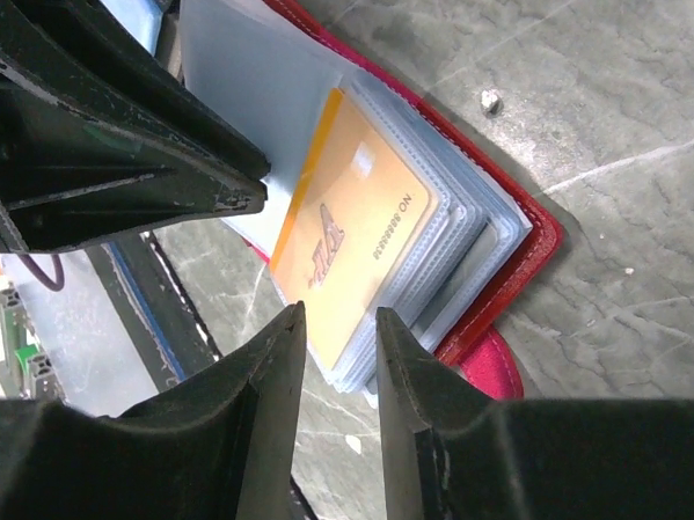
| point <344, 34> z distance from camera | 0.164 metres |
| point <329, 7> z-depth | 0.165 metres |
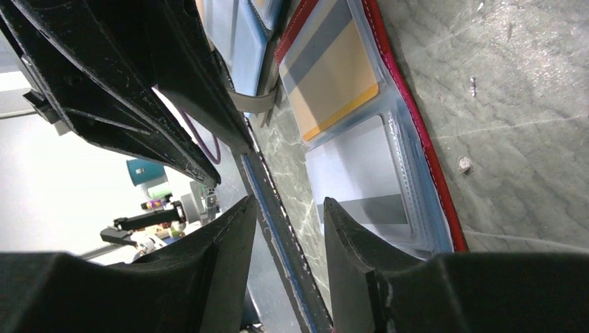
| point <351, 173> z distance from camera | 0.160 metres |
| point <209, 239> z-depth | 0.088 metres |
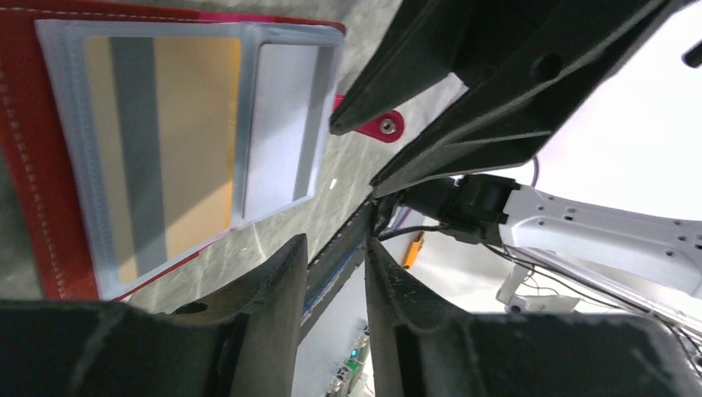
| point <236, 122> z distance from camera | 0.146 metres |
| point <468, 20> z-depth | 0.160 metres |
